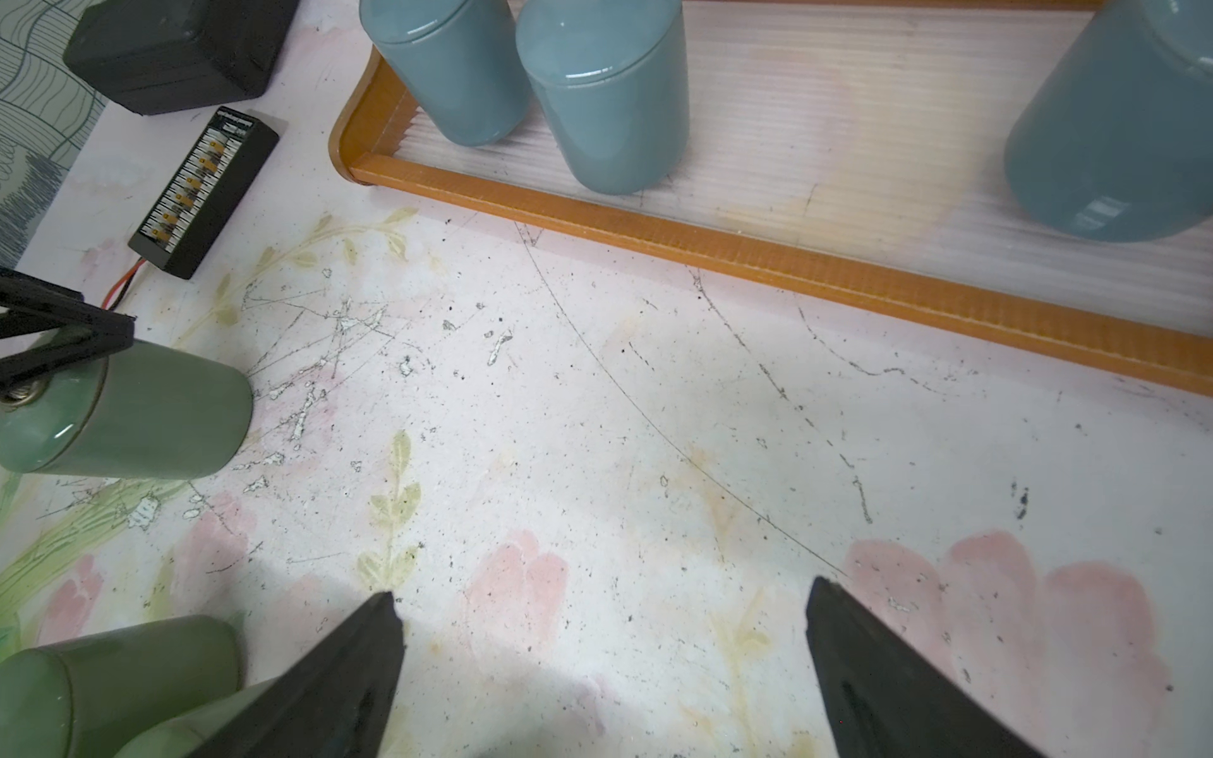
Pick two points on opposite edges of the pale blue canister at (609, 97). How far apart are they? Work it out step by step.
True span ~ 7.2 cm
Edge pixels: (538, 97), (688, 97)
Span in pixels = 688 - 538 = 150 px
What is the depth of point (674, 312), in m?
0.238
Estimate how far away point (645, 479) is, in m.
0.218
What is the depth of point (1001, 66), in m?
0.218
